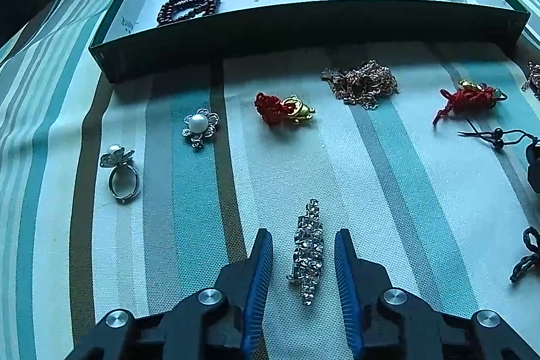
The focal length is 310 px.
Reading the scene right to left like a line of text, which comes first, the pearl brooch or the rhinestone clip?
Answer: The rhinestone clip.
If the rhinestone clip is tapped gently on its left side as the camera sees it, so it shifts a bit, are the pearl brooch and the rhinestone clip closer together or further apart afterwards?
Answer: Further apart.
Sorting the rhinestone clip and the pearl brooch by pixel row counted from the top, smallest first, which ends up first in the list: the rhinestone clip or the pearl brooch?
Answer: The pearl brooch.
